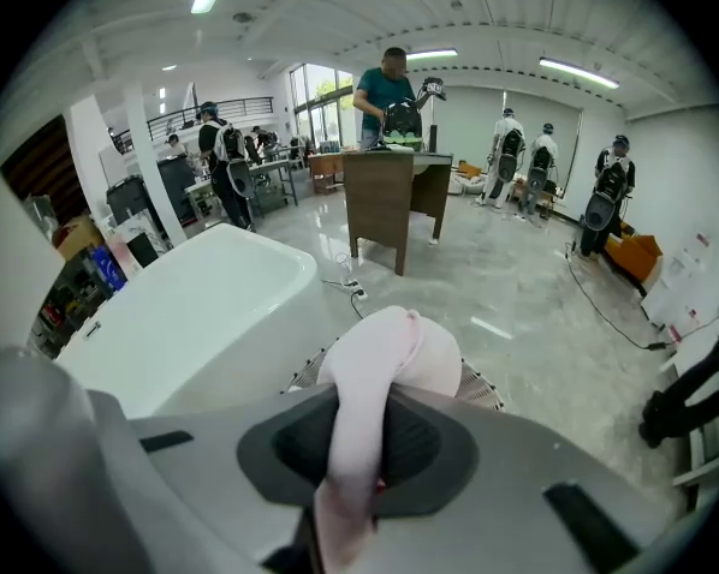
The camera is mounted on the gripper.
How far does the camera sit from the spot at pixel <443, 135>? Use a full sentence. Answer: The range from the camera to the spot at pixel <443, 135> is 3.533 metres.
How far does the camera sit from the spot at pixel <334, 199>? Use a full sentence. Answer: The range from the camera to the spot at pixel <334, 199> is 3.053 metres.
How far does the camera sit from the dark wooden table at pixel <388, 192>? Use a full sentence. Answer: The range from the camera to the dark wooden table at pixel <388, 192> is 0.953 metres.
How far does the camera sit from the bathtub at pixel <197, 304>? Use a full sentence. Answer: The range from the camera to the bathtub at pixel <197, 304> is 0.644 metres.
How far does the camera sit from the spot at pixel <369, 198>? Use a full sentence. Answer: The range from the camera to the spot at pixel <369, 198> is 1.055 metres.
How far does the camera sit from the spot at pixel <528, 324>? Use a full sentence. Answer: The range from the camera to the spot at pixel <528, 324> is 0.828 metres.
